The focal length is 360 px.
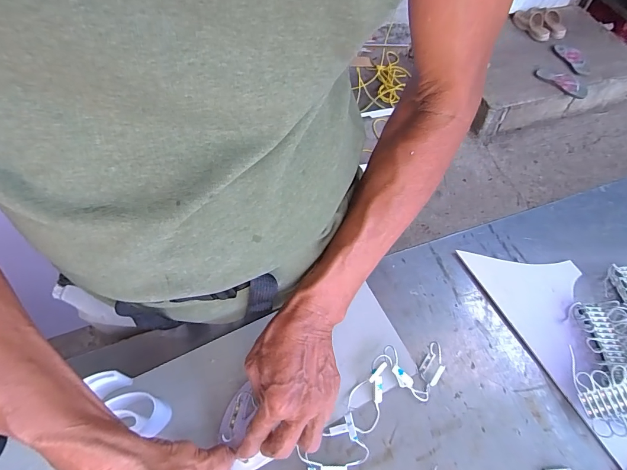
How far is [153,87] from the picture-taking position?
179mm

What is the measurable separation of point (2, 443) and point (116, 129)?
36.2 cm

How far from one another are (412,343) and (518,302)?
15.0 centimetres

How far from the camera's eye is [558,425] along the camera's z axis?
37.5cm

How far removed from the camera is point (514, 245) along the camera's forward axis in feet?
1.603

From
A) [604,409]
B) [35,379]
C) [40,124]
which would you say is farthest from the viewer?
[604,409]

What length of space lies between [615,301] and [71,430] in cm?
58.6

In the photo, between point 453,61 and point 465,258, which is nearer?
point 453,61

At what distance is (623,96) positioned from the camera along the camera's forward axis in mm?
1710

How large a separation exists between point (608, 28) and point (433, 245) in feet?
7.375

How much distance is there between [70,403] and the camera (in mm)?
253

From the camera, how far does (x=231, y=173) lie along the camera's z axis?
0.730ft

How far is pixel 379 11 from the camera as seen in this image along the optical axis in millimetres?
191

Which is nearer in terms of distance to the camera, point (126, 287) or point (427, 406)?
point (126, 287)

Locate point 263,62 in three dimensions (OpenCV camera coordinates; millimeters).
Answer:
(-27, -94, 197)

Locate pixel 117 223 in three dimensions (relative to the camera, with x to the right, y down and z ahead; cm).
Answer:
(-11.5, -0.7, 21.8)

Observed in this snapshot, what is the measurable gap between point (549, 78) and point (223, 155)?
6.362 feet

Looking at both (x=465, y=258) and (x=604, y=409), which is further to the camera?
(x=465, y=258)

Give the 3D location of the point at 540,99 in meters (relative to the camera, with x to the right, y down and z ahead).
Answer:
(1.107, -0.658, 1.666)

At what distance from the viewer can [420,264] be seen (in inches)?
18.72

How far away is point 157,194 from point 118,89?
6.3 centimetres

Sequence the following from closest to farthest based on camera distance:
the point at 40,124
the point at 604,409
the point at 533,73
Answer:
the point at 40,124 < the point at 604,409 < the point at 533,73

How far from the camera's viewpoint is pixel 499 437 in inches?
14.60
